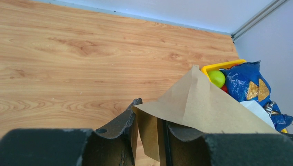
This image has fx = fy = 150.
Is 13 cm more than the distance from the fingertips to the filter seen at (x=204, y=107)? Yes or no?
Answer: yes
